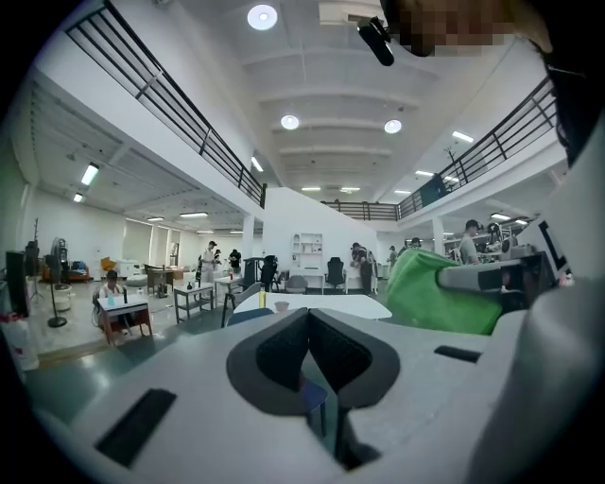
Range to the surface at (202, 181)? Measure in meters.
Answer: 2.075 meters
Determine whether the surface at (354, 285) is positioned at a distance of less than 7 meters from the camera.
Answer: yes
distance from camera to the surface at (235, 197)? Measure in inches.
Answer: 123.3 inches
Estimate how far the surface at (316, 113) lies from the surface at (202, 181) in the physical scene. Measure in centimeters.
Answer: 440.2 centimeters
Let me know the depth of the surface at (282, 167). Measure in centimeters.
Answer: 678.8 centimeters
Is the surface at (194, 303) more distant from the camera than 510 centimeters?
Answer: no
